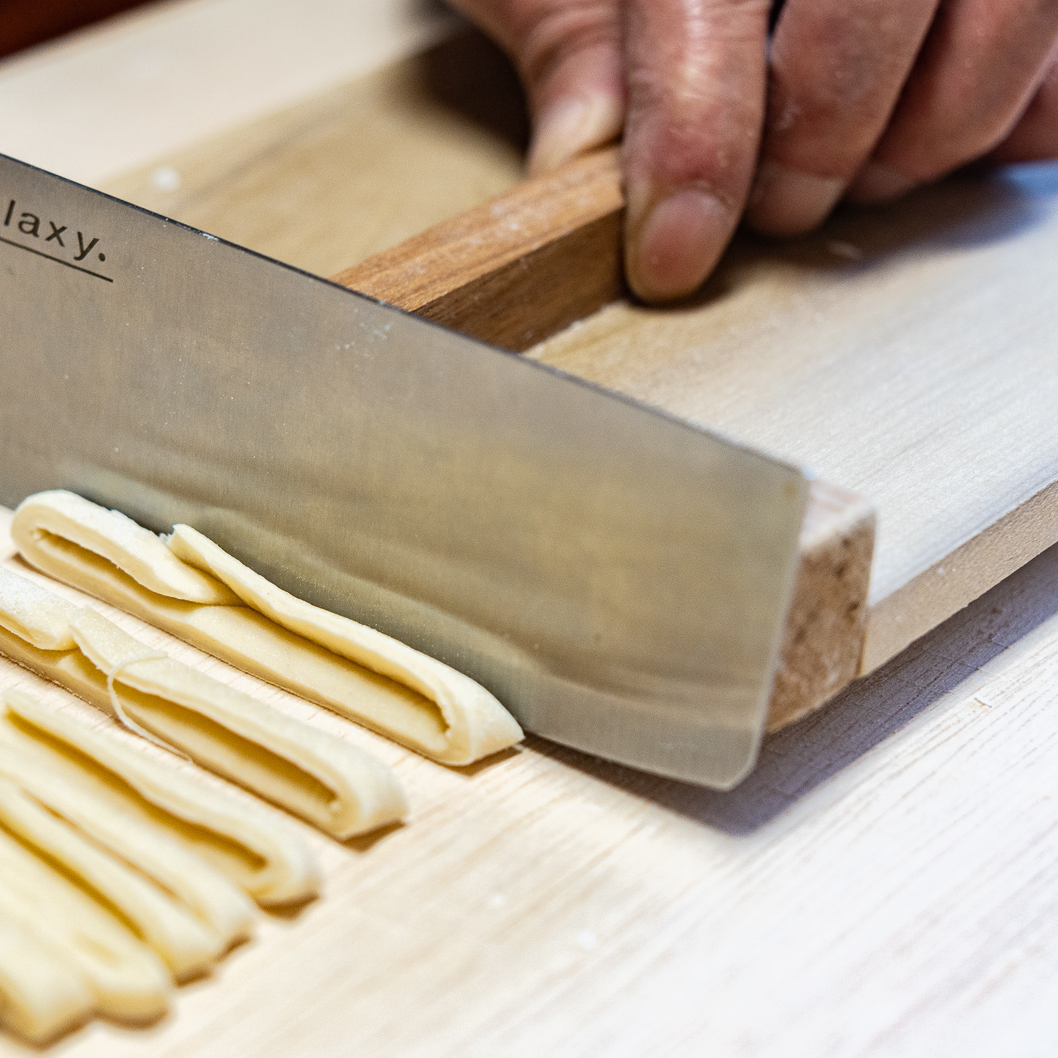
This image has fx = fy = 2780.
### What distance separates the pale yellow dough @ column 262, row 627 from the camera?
Around 396 mm.

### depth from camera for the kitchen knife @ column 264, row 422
Approximately 394 mm.

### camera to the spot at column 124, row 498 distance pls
About 416 mm.

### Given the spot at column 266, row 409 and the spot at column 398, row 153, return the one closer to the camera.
The spot at column 266, row 409, by the look of it.

